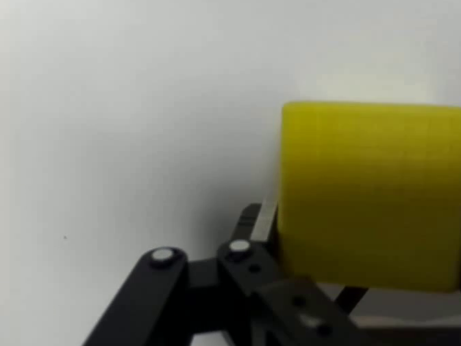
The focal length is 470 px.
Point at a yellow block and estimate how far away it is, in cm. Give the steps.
Pixel: (374, 155)
Edge pixels: (366, 286), (379, 104)
Size in pixels = √((379 − 366)² + (286 − 104)²) = 182 px
Physical size ≈ 5.4 cm
Depth = focal length × physical size ÷ size in pixels = 470 × 5.4 ÷ 182 = 13.9 cm
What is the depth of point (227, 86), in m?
0.188
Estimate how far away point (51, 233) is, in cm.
23.3
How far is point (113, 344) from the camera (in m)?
0.089
